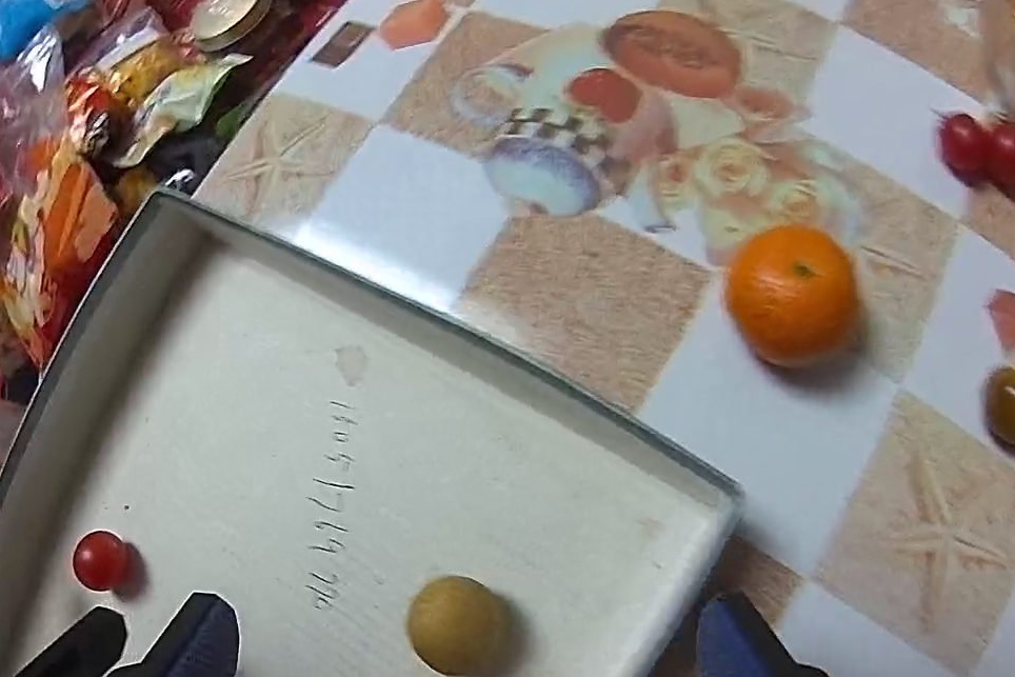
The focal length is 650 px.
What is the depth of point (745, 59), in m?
0.188
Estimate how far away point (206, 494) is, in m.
0.206
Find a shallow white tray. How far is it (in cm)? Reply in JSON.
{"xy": [226, 377], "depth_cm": 21.3}
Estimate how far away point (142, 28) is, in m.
0.463
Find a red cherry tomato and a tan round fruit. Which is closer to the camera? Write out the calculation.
Red cherry tomato: pixel (103, 557), depth ≈ 19.4 cm
Tan round fruit: pixel (455, 623), depth ≈ 15.6 cm
Depths: 15.6 < 19.4
Answer: tan round fruit
